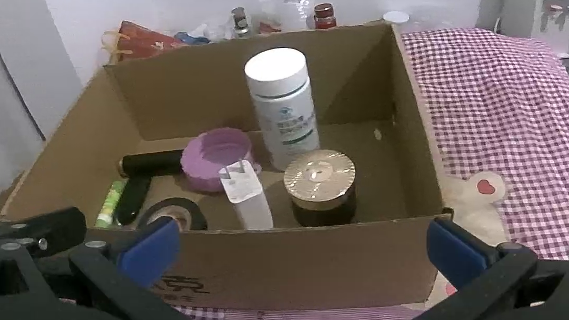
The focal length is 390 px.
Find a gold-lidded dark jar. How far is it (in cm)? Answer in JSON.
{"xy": [323, 185], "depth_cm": 30.6}
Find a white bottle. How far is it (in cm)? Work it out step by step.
Position in the image: (283, 107)
Edge pixels: (255, 115), (313, 100)
Size in the image = √((313 − 255)² + (115 − 100)²) = 60 px
Actual size ≈ 5.2 cm
Distance from the camera = focal length × actual size ÷ size in the image = 390 × 5.2 ÷ 60 = 33.8 cm
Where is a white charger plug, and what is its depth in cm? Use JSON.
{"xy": [247, 196], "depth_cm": 30.9}
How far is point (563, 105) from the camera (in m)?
0.41
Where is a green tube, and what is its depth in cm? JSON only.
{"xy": [111, 204], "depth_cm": 35.3}
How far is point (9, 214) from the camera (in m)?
0.22
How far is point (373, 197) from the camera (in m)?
0.34
